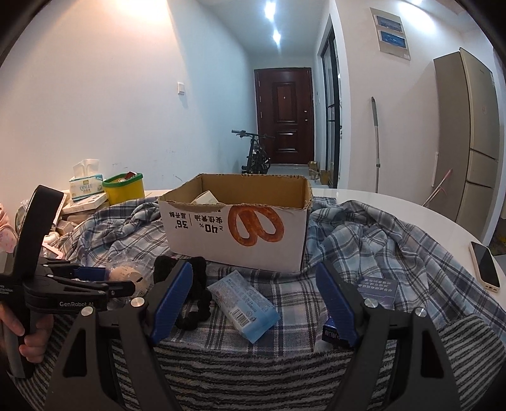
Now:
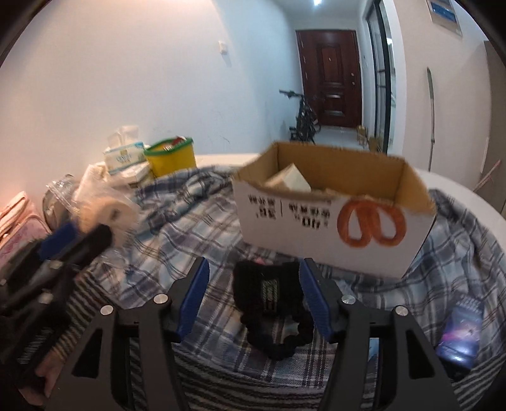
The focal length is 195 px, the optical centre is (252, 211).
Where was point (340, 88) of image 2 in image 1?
[294, 125]
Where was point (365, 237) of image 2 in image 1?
[252, 237]
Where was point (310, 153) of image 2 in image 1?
[225, 179]
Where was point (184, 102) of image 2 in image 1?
[141, 140]
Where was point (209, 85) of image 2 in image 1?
[165, 125]
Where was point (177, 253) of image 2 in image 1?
[123, 261]
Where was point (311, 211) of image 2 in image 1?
[209, 219]
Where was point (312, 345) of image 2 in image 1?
[213, 322]
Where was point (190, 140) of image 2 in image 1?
[140, 175]
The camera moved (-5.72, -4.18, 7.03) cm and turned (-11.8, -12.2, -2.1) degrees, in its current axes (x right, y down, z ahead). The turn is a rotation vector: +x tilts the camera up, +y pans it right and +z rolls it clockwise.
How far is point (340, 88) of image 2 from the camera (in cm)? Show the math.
In image 1: (294, 125)
Lens distortion: too large to triangulate
Estimated depth ≈ 297.4 cm
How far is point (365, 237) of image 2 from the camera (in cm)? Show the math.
In image 1: (252, 237)
Lens distortion: too large to triangulate
Estimated depth ≈ 16.1 cm
